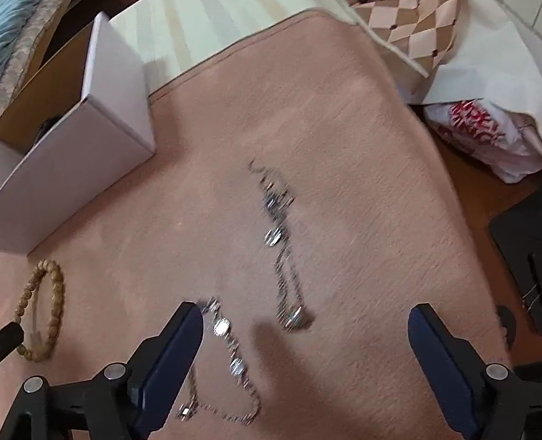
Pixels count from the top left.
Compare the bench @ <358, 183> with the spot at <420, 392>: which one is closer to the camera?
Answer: The spot at <420, 392>.
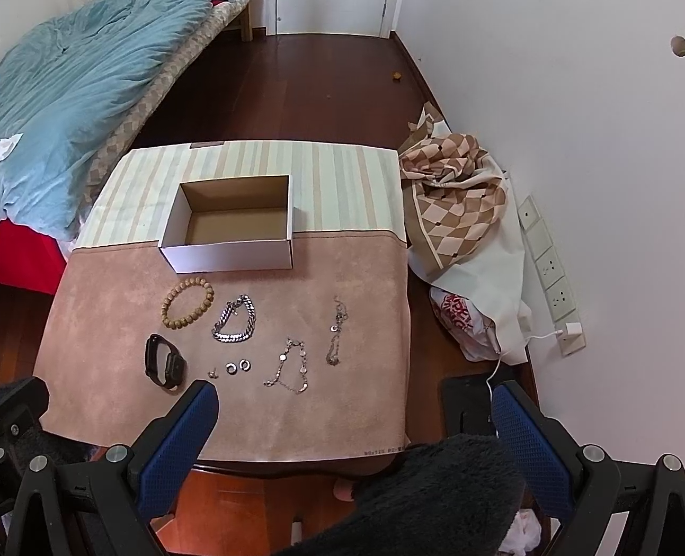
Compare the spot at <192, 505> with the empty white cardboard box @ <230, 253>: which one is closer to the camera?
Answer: The empty white cardboard box @ <230, 253>.
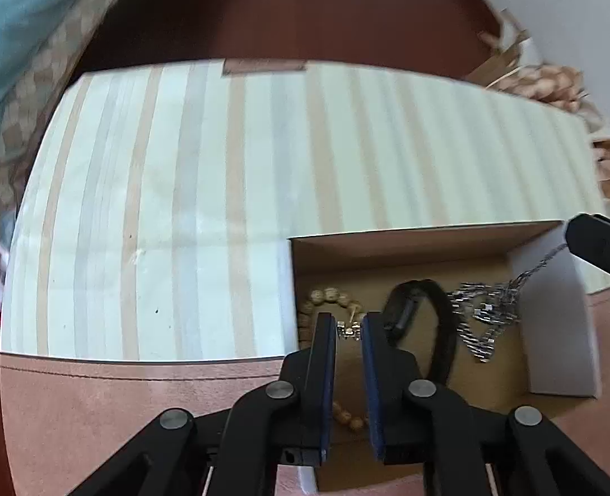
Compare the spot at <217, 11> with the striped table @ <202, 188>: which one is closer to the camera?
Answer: The striped table @ <202, 188>.
